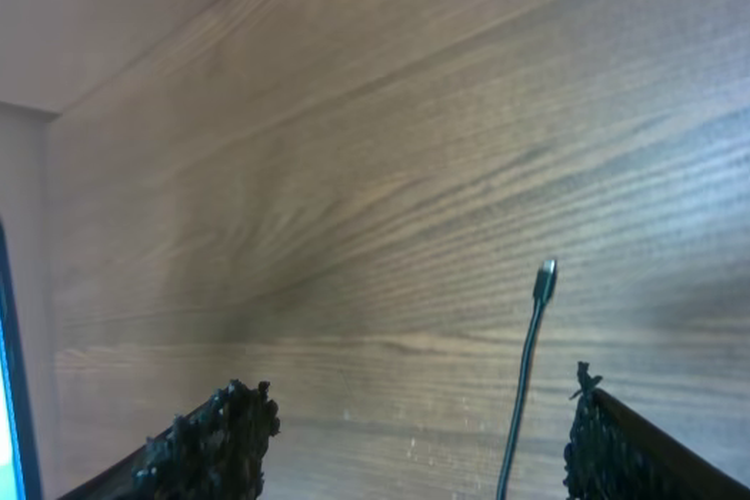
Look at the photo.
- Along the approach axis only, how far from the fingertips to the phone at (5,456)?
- roughly 16.7 centimetres
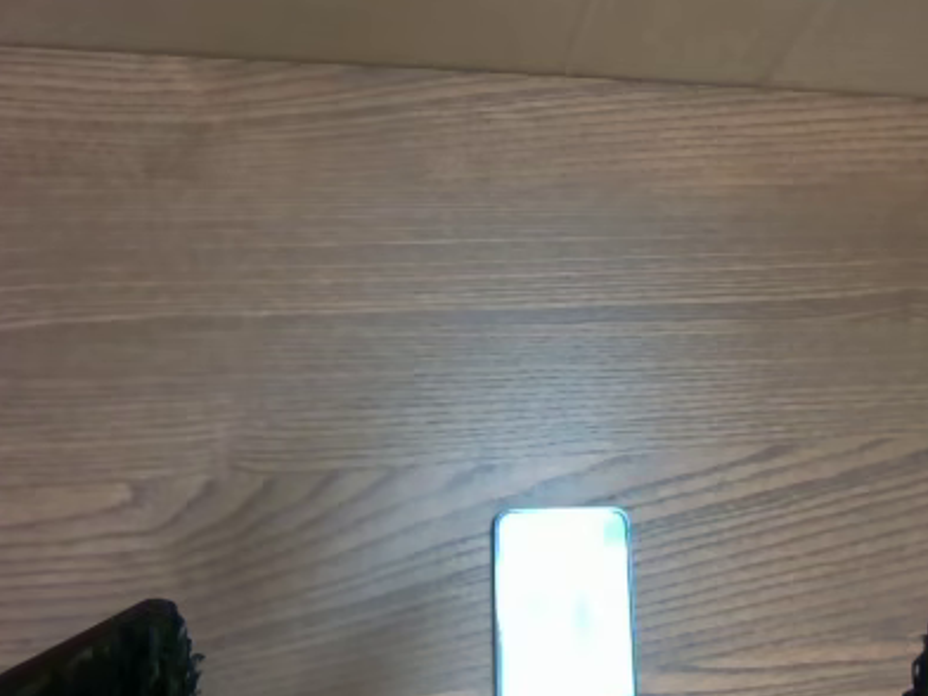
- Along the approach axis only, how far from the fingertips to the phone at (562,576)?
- roughly 25.8 centimetres
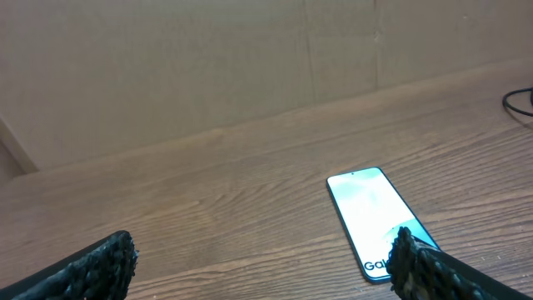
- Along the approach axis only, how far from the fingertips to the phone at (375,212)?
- roughly 17.5 centimetres
